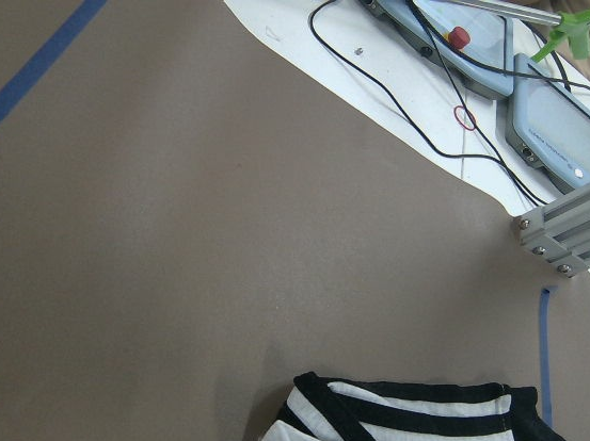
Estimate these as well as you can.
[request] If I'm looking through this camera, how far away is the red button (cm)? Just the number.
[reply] 67.5
